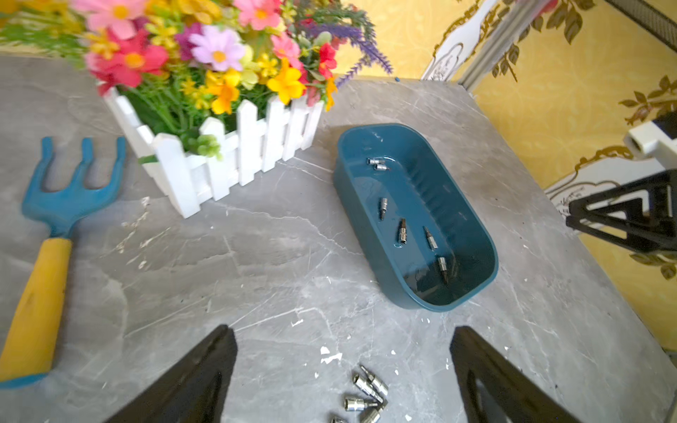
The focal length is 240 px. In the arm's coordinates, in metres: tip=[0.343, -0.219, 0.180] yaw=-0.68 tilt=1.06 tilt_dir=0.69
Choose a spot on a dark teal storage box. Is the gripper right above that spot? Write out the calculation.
Dark teal storage box: at (419, 188)
Spot straight below the gripper: (283, 353)
Error right in the image ≈ 0.195 m
Error up in the image ≈ 0.222 m
Image right, in the arm's axes = (cos(yaw), sin(yaw)) = (cos(-0.68), sin(-0.68)) = (0.778, -0.629)
Image up, in the arm's axes = (-sin(yaw), cos(yaw)) = (0.629, 0.778)
Move = error right · image right + error up · image up = 0.195 · (0.778, -0.629) + 0.222 · (0.629, 0.778) = (0.291, 0.050) m
Goal = tip + move = (0.343, -0.219) + (0.291, 0.050) = (0.634, -0.169) m
Length of the move = √(0.291² + 0.050²) = 0.295 m
Lined up (within 0.02 m)? 0.295 ≥ 0.02, so no
